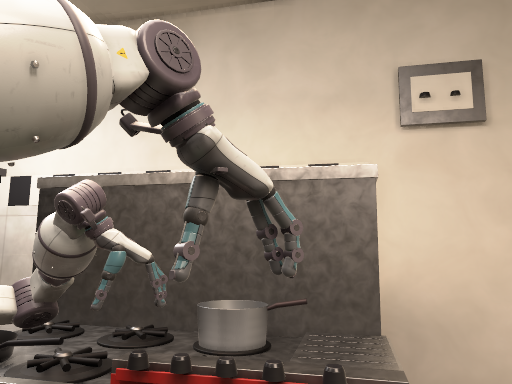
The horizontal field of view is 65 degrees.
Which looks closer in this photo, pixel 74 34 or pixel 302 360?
pixel 74 34

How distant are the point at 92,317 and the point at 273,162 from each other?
4.883 ft

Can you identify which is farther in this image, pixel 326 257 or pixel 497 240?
pixel 497 240

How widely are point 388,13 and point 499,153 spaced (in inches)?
46.82

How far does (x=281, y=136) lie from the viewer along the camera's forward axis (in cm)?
281.3

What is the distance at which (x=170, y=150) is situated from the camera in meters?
3.00

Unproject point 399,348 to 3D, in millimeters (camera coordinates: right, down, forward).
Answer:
(874, 953, 2446)

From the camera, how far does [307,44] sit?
9.411 feet

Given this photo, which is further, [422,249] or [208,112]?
[422,249]

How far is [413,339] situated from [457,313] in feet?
0.99

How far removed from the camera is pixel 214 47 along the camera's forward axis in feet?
9.96

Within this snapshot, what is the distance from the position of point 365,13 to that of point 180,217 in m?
1.97

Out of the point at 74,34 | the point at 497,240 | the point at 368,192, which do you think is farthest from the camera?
the point at 497,240

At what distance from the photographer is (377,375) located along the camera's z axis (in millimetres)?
812

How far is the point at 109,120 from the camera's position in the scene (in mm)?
3155

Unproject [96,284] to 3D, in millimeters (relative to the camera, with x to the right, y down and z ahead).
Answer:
(-791, 459, 1991)

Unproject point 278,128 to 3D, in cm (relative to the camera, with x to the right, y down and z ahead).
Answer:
(15.8, -44.7, 282.7)

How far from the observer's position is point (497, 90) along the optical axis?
253.2cm

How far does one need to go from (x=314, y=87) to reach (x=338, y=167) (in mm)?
1195

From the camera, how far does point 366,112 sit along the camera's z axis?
270.1cm

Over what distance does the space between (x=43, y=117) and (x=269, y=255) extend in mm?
330

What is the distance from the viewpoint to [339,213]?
1.77 metres

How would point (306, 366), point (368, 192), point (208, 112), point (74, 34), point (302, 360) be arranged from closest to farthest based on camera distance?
point (74, 34)
point (208, 112)
point (306, 366)
point (302, 360)
point (368, 192)
